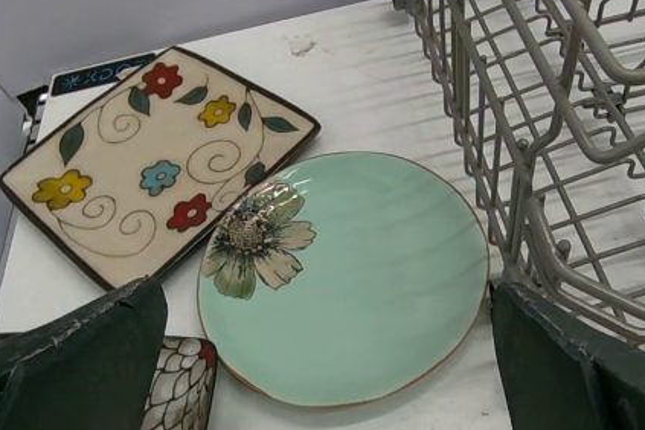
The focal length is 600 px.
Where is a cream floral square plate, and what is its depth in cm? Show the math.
Location: (130, 183)
Edge pixels: (58, 246), (243, 79)
Apparent size = √((243 − 58)² + (246 − 79)²) = 249 px
True size ≈ 21.5 cm
Distance = focal length × true size ÷ apparent size = 600 × 21.5 ÷ 249 = 51.8 cm
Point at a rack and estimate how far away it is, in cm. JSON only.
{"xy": [635, 52], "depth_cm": 48.9}
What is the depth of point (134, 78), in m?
0.578
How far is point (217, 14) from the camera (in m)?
0.606
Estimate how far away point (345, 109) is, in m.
0.519
